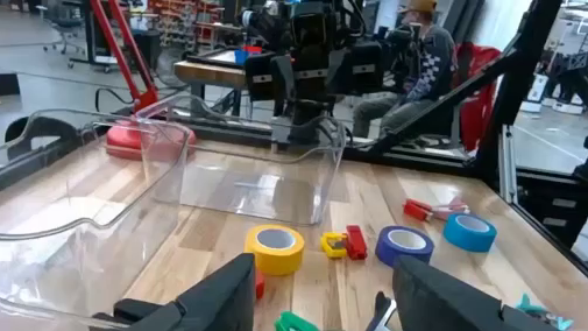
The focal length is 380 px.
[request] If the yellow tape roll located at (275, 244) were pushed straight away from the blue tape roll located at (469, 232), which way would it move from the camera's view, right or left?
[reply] Left
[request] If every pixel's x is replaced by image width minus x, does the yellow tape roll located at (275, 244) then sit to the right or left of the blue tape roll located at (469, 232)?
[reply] Right
